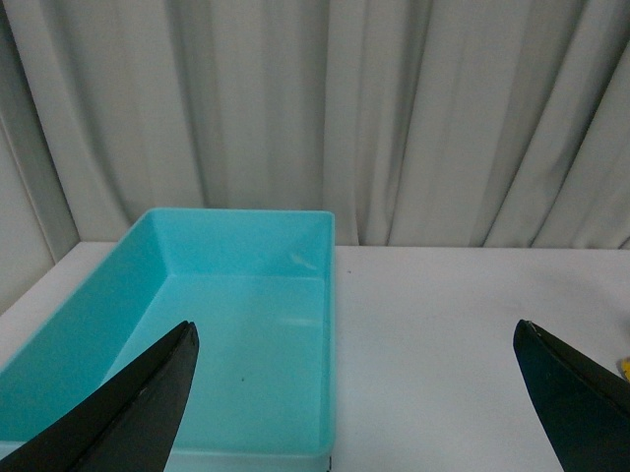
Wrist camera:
For this photo, is the surface at x=146, y=220 or the surface at x=195, y=355 closer to the camera?
1) the surface at x=195, y=355
2) the surface at x=146, y=220
=> 1)
The surface at x=299, y=132 closer than the surface at x=367, y=386?
1) No
2) Yes
=> 1)
Compute the depth of the surface at x=310, y=44 in camera coordinates.
1) 136.8 cm
2) 80.1 cm
3) 47.0 cm
4) 27.5 cm
=> 3)
Give the depth of the surface at x=66, y=24 relative to the camera.
1) 45.3 cm
2) 84.0 cm
=> 1)
What's the camera's distance to the surface at x=235, y=43?
1) 27.1 cm
2) 45.7 cm
=> 2)
